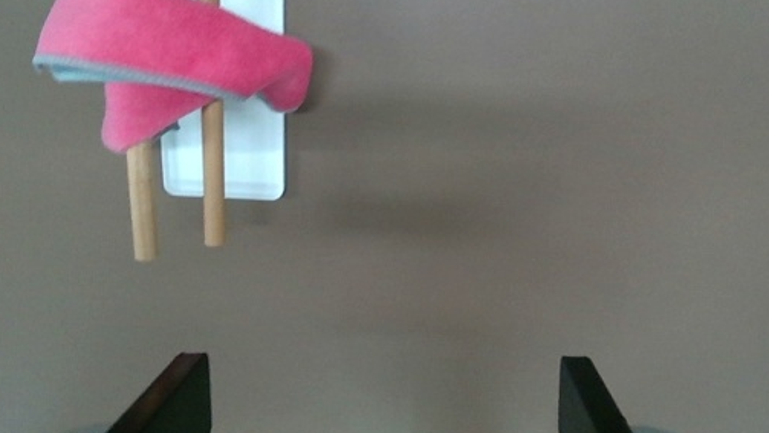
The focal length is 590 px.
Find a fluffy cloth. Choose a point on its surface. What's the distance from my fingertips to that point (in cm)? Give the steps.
Where the fingertips would meet: pixel (388, 366), depth ≈ 16.4 cm
Fluffy cloth: pixel (167, 52), depth ≈ 36.4 cm
Forward = object depth - fingertip depth = 36.4 - 16.4 = 20.0 cm
Right of the fingertips ≈ -14.9 cm
Down from the fingertips ≈ -11.8 cm
Straight-line distance = √(forward² + right² + down²) = √(20.0² + (-14.9)² + (-11.8)²) = 27.6 cm
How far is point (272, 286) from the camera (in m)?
0.566
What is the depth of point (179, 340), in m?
0.579
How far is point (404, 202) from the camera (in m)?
0.545
